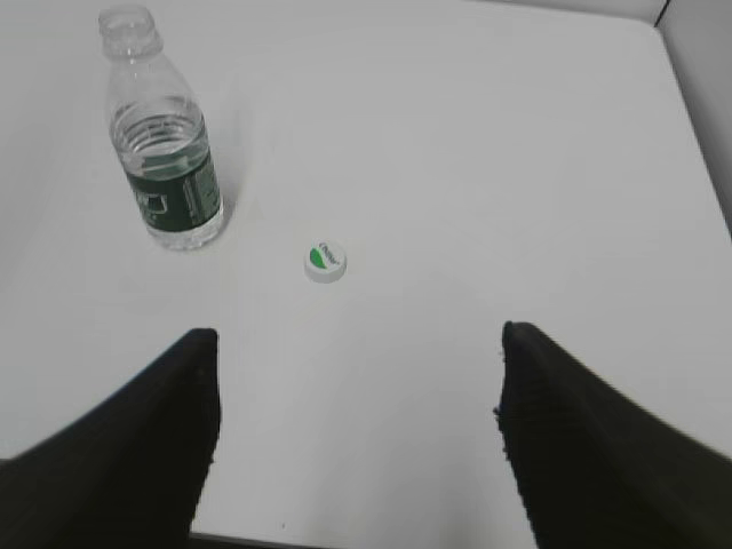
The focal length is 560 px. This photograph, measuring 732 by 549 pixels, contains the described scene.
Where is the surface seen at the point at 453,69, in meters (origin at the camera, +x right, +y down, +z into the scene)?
(0.089, -0.194, 0.593)

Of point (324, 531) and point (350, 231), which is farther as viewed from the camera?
point (350, 231)

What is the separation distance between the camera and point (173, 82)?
0.354 meters

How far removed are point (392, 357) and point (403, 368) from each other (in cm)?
1.1

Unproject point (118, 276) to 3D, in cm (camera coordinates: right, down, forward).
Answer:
(-18.0, 1.7, 40.7)

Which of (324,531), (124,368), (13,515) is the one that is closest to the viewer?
(13,515)

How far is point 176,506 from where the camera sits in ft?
0.311

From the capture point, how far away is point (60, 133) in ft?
1.611

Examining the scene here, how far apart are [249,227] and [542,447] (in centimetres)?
37.1

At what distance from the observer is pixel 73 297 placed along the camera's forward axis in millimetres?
393

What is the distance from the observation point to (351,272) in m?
0.423

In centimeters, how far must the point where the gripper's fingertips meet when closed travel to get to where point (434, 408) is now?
25.6

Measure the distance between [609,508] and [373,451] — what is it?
11.17 inches

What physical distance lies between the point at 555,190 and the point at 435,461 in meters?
0.266

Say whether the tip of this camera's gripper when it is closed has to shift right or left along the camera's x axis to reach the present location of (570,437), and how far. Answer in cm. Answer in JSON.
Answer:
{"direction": "right", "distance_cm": 3.2}

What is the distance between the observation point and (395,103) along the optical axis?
1.808 ft

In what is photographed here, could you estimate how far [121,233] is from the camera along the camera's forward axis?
0.430 metres

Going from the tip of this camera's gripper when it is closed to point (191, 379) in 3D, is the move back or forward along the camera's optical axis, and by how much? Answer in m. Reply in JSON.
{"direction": "back", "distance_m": 0.021}

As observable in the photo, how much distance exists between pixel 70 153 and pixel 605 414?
0.498 meters

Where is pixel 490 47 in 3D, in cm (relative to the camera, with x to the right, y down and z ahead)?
(13.4, -22.8, 62.4)

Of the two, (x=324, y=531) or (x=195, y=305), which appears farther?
(x=195, y=305)

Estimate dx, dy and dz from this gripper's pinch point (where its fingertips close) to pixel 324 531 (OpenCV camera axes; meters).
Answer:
(-0.024, 0.129, 0.194)

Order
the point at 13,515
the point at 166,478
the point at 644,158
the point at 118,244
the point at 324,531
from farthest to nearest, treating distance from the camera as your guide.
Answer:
the point at 644,158 > the point at 118,244 > the point at 324,531 > the point at 166,478 > the point at 13,515

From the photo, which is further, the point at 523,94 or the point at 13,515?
the point at 523,94

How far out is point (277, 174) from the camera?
1.581 feet

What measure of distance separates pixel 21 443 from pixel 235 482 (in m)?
0.129

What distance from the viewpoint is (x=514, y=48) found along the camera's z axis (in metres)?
0.626
